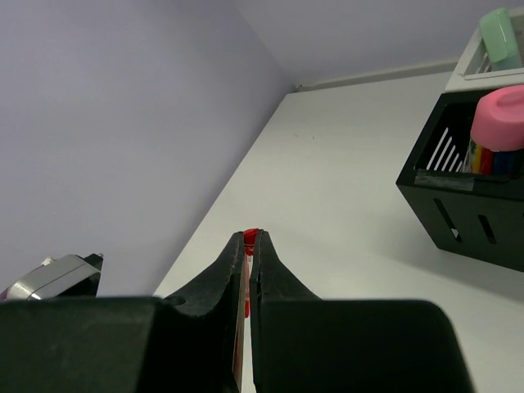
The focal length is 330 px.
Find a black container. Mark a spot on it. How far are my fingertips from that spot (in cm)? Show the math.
Where the fingertips would meet: at (252, 240), depth ≈ 14.9 cm
Black container: at (470, 213), depth ≈ 25.7 cm
Forward = object depth - fingertip depth = 25.7 - 14.9 = 10.8 cm
Right of the fingertips ≈ 17.1 cm
Down from the fingertips ≈ -0.8 cm
Straight-line distance = √(forward² + right² + down²) = √(10.8² + 17.1² + (-0.8)²) = 20.2 cm
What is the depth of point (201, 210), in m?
0.74
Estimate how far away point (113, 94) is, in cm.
59.5
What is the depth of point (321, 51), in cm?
67.2
